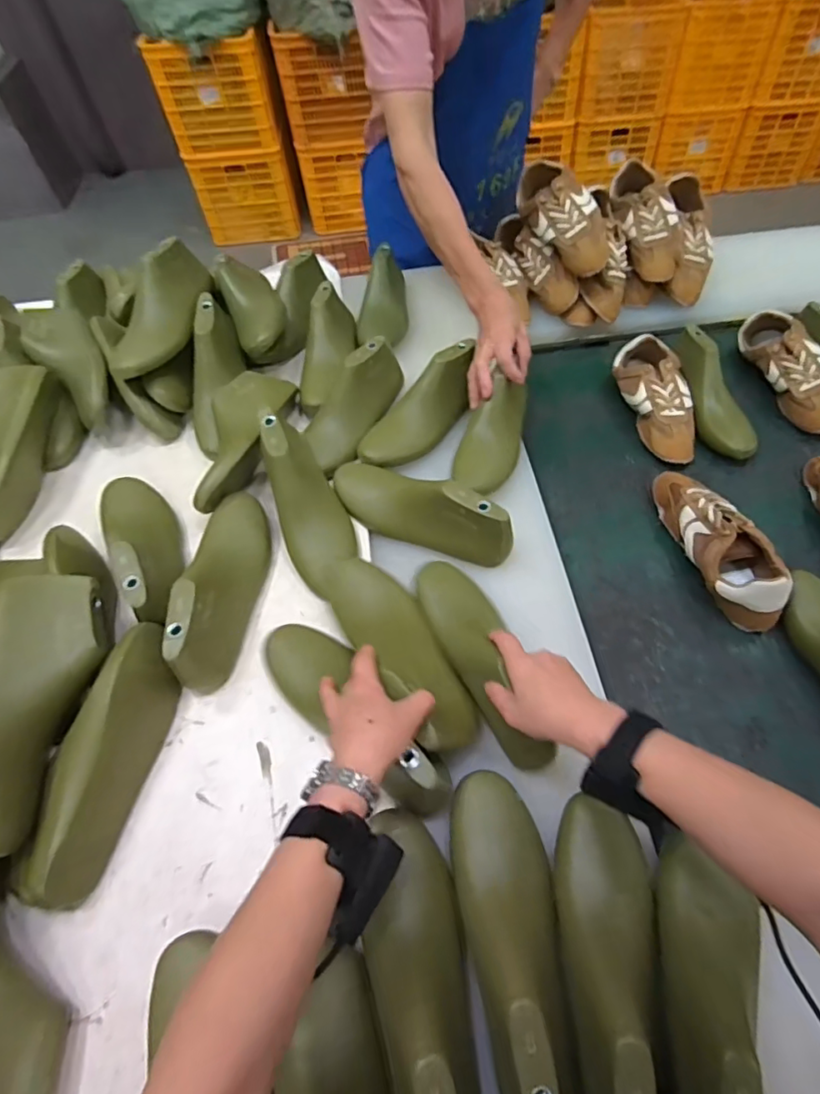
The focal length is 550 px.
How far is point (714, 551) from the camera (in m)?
0.672
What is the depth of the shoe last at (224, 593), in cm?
63.0
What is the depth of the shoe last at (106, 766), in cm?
53.5
